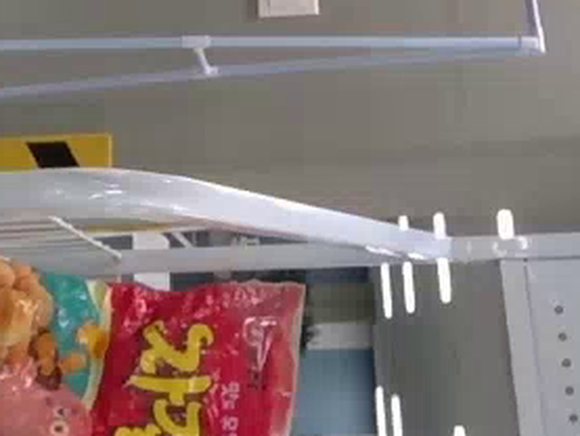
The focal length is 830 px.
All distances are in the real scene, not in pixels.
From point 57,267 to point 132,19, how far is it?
119.2 cm

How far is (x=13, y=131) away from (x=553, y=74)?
1035 mm

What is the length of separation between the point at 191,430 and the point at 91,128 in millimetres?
1203

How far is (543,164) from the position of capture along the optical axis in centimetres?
172.5

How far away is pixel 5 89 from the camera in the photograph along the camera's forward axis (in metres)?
1.540

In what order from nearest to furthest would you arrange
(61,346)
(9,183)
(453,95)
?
(9,183), (61,346), (453,95)

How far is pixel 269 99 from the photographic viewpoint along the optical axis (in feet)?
5.182

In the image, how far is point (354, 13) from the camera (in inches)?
63.18

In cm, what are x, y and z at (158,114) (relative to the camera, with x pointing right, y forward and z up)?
(-25.7, 157.7, 20.2)

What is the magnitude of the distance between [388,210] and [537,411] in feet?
4.996

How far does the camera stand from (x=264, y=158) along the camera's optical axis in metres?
1.563

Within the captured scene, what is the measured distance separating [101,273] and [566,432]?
0.981ft

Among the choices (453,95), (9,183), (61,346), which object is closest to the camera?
(9,183)

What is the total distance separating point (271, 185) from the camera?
1.705 metres

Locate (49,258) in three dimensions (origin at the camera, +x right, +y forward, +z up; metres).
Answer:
(-0.152, 0.508, -0.026)

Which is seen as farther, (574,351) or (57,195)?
(574,351)

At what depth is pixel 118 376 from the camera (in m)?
0.460

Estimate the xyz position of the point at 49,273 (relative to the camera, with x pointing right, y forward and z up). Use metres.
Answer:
(-0.146, 0.487, -0.034)

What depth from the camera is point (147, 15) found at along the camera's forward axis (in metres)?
1.610

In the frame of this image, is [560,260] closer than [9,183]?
No

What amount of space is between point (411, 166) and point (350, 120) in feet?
0.569

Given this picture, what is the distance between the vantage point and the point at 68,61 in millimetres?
1596
